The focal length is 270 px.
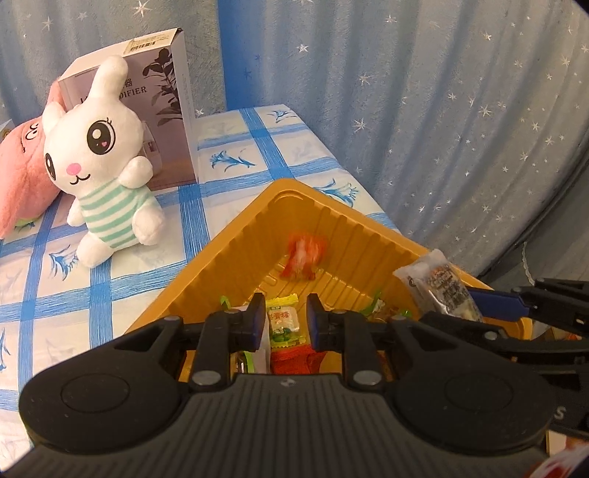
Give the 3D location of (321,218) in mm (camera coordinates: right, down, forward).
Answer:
(29, -12, 235)

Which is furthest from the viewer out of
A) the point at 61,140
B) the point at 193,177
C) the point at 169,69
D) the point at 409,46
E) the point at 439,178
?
the point at 439,178

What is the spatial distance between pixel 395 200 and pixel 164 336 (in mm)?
766

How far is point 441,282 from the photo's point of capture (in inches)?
5.84

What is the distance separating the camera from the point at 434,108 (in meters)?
0.50

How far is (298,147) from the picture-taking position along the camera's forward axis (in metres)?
0.40

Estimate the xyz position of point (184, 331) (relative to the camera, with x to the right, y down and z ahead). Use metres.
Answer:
(-0.037, 0.036, 0.091)

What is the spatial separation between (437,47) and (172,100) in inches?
17.70

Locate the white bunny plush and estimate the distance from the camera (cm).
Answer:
[99,158], 19.0 cm

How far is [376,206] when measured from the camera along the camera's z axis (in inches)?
12.91

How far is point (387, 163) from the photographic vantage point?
1.906 feet

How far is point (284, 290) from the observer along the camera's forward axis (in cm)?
24.8

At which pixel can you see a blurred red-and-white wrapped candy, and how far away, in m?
(304, 257), 0.240 m

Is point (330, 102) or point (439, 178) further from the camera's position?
point (439, 178)

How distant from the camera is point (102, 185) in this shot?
207 millimetres

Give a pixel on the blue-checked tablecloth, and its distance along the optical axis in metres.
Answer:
(258, 154), 0.381 metres

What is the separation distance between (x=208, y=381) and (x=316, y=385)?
0.086ft

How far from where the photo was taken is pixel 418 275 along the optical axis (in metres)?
0.15

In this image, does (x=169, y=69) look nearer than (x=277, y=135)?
Yes

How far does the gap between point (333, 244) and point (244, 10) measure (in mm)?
427

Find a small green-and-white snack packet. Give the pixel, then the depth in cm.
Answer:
[282, 322], 21.6 cm
